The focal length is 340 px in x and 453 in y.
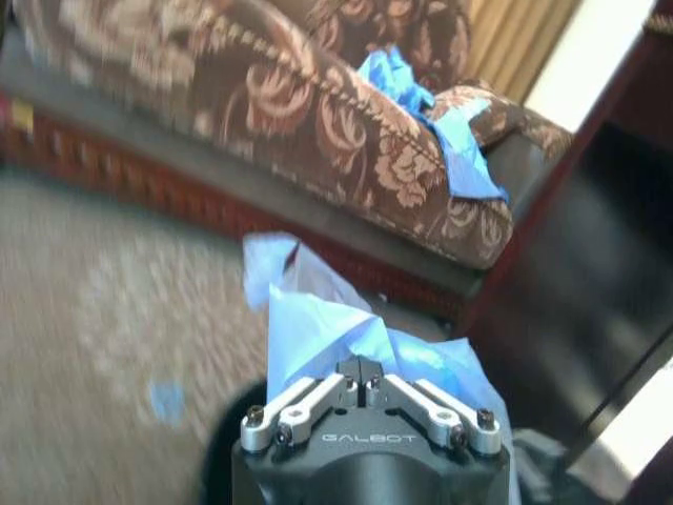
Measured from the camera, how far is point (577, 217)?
65.2 centimetres

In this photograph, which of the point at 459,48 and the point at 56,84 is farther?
the point at 459,48

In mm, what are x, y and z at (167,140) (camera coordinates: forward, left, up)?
(708, 361, 180)

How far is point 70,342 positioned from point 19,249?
18.1 centimetres

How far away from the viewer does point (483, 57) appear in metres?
2.71

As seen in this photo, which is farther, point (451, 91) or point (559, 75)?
point (559, 75)

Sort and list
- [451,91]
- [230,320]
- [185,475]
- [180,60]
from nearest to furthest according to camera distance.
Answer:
[185,475], [180,60], [230,320], [451,91]

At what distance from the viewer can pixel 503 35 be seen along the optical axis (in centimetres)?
269.3

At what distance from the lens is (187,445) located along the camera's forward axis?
0.55 m

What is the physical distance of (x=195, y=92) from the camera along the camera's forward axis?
0.62 meters

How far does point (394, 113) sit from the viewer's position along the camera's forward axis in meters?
0.86

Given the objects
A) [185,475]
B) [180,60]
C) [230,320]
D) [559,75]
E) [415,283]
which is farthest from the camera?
[559,75]

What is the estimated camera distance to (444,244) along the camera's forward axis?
1.01 m

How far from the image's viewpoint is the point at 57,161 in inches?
25.05

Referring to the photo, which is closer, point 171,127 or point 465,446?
point 465,446

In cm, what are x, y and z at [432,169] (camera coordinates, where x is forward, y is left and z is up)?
(91.5, -24.4, 17.3)

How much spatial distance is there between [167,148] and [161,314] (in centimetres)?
25.8

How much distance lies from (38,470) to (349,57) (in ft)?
3.97

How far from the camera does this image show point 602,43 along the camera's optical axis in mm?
2354

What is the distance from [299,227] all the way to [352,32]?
0.68m

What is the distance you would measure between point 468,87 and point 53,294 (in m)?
1.46

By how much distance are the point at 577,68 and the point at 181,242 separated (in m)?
2.86

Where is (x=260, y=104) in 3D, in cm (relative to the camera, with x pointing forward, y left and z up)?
(67.4, 16.0, 22.4)
